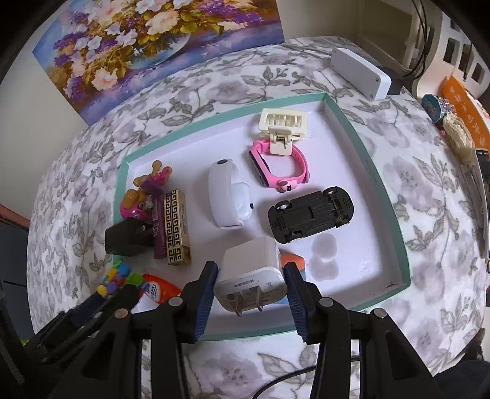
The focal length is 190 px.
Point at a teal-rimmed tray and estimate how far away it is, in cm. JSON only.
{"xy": [364, 150], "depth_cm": 15.3}
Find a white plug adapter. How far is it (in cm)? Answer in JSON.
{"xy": [250, 276], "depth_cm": 8.9}
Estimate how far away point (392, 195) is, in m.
0.160
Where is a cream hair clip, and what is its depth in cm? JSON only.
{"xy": [283, 129], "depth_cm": 16.2}
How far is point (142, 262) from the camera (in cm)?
19.5
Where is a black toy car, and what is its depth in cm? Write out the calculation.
Pixel: (311, 214)
Opposite edges: (305, 194), (317, 233)
Span in the image = √((317 - 305)² + (233 - 194)²) = 41 px
Actual span ≈ 3.4 cm
Depth = focal length × actual span / span in the image = 190 × 3.4 / 41 = 15.8 cm
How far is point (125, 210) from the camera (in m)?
0.171
